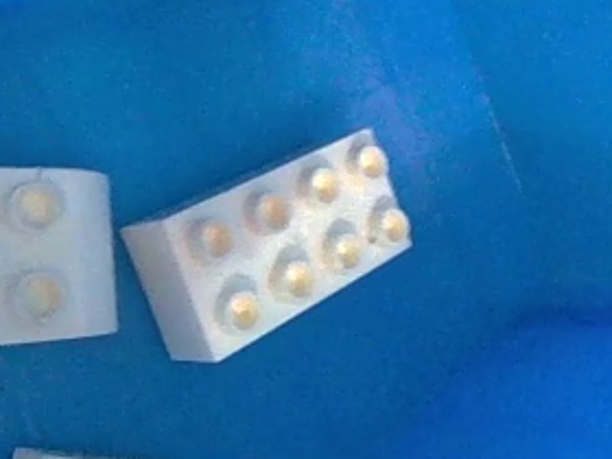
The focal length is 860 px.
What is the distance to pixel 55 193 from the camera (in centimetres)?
15.6

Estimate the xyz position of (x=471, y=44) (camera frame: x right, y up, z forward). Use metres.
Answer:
(0.048, 0.054, 0.256)

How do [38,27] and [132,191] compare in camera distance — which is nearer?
[38,27]

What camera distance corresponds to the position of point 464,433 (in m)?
0.216

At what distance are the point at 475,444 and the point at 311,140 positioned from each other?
0.085m

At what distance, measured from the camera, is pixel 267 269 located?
0.184 metres

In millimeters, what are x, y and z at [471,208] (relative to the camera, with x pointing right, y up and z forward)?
(47, 6, 253)

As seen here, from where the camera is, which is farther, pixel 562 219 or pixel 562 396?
pixel 562 219

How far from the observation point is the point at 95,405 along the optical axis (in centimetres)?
17.8

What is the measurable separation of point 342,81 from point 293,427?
0.090 m

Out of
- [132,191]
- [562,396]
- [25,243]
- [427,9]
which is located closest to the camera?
[25,243]

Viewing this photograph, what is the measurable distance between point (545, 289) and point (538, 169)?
0.038 metres

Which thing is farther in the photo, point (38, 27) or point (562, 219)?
point (562, 219)

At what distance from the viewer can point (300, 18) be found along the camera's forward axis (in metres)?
0.219

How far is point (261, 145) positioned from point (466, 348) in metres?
0.089

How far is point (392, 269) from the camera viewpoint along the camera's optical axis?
23.2 centimetres

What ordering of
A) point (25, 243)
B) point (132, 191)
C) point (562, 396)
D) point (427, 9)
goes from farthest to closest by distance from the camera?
point (427, 9) > point (562, 396) > point (132, 191) > point (25, 243)

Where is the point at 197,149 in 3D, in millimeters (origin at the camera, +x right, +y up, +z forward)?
(-25, 19, 199)

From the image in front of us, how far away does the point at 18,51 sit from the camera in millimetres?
174

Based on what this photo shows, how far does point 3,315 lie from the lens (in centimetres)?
14.8

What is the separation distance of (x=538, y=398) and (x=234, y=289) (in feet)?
0.292

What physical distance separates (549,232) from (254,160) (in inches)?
4.15

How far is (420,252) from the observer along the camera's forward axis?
0.784 ft
